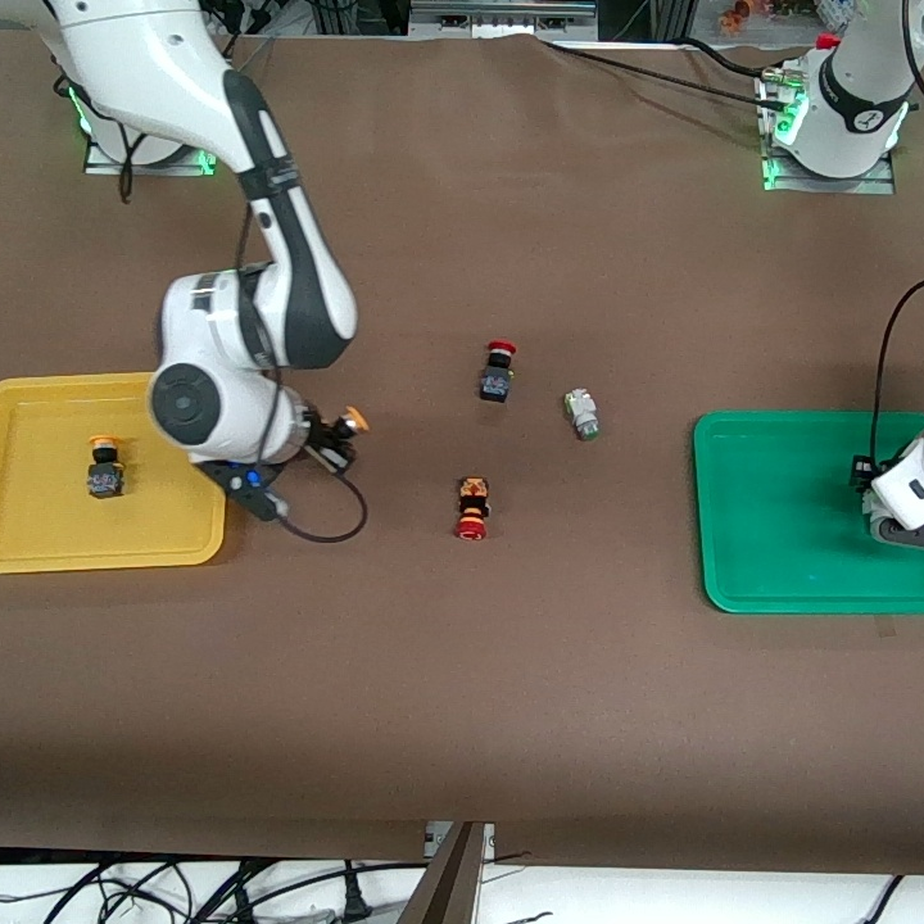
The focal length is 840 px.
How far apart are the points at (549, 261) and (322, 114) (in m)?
0.428
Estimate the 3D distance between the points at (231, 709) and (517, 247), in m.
0.732
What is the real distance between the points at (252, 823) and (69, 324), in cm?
71.5
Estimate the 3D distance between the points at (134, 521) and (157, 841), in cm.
38.4
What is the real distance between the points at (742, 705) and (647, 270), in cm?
60.4
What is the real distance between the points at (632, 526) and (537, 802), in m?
0.355
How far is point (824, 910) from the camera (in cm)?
94.6
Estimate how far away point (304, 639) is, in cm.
103.3
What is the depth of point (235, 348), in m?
0.766
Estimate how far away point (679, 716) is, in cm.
100.5
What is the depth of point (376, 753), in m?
0.991
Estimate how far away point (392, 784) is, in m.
0.980
